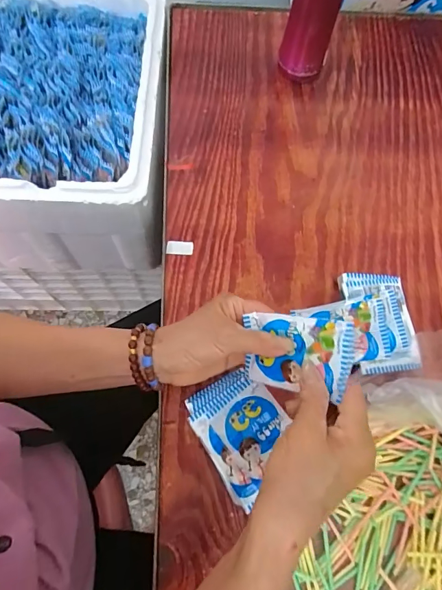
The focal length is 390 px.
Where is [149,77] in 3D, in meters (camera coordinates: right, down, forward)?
(-0.103, -0.316, 0.540)

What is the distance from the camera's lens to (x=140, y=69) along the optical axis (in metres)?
0.557

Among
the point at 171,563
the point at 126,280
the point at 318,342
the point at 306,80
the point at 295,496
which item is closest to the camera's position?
the point at 295,496

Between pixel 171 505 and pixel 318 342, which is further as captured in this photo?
pixel 171 505

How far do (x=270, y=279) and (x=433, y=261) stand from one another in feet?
0.700

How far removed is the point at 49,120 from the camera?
1.756 feet

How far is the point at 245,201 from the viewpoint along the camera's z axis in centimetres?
50.4

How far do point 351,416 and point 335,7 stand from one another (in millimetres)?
489

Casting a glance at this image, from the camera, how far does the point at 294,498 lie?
0.266m

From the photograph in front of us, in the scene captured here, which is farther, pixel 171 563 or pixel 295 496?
pixel 171 563

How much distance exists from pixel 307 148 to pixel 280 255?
174mm

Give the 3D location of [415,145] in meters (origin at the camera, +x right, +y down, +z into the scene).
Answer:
(0.283, -0.218, 0.539)

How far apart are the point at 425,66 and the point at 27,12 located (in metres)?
0.645

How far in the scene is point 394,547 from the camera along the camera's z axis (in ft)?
1.274

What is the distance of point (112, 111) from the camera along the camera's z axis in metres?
0.528

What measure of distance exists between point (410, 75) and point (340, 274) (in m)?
0.371

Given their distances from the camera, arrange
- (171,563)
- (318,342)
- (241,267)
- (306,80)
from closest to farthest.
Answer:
1. (318,342)
2. (171,563)
3. (241,267)
4. (306,80)

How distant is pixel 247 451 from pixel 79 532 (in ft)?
0.566

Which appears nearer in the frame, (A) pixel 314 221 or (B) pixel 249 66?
(A) pixel 314 221

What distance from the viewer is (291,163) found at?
1.709ft

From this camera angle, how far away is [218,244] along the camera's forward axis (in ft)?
1.585

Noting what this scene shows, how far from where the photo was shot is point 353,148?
533 millimetres

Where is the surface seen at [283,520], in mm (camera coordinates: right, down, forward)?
(41, 146, 264)
